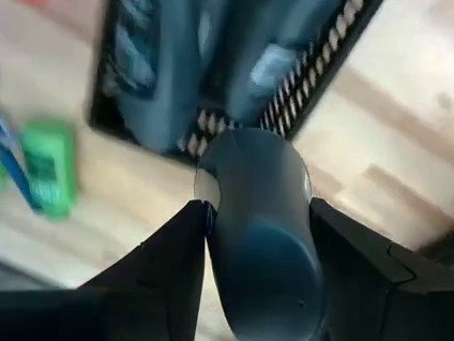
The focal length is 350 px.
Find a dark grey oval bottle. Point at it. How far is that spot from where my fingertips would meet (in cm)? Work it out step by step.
Where the fingertips would meet: pixel (262, 220), depth: about 10.9 cm
Dark grey oval bottle: pixel (257, 215), depth: about 8.3 cm
Forward = object depth - fingertip depth = 8.3 - 10.9 = -2.6 cm
Right of the fingertips: about -0.4 cm
Down from the fingertips: about -0.6 cm
Distance = sqrt(forward^2 + right^2 + down^2) = sqrt((-2.6)^2 + (-0.4)^2 + (-0.6)^2) = 2.7 cm
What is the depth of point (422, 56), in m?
0.20
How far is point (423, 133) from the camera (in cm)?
23.5
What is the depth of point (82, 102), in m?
0.26
